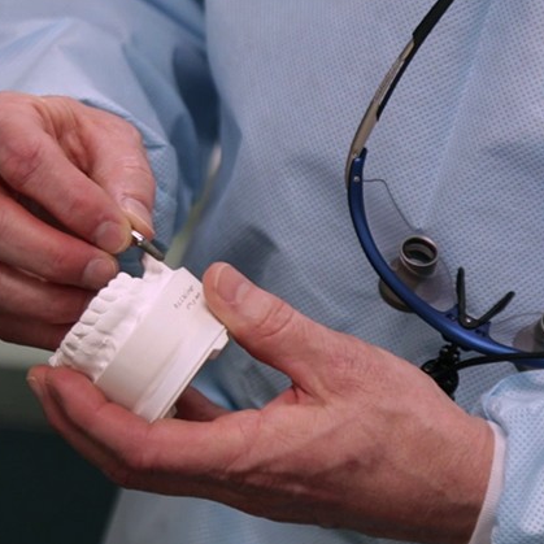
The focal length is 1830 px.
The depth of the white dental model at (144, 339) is 68 cm.
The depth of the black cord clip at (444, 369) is 75 cm.
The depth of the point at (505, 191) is 75 cm.
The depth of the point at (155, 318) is 68 cm.
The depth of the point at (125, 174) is 77 cm.
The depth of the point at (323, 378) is 70 cm.
